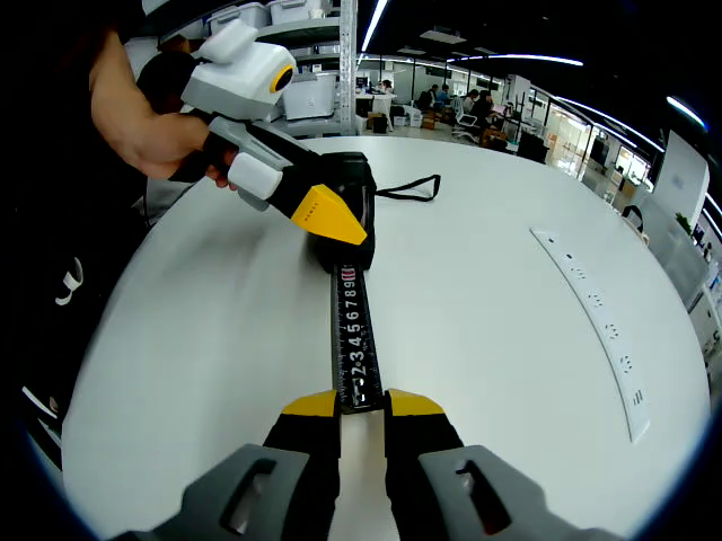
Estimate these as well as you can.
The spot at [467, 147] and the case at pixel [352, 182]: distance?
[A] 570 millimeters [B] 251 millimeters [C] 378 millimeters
A
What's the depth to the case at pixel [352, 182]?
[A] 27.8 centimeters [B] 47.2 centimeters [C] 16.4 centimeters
C
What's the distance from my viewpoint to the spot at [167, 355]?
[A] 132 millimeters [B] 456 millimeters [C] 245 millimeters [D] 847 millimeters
A
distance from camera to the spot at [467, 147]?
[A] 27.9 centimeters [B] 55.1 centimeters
B
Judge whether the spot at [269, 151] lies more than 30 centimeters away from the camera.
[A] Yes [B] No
B
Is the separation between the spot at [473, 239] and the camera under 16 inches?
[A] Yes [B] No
A
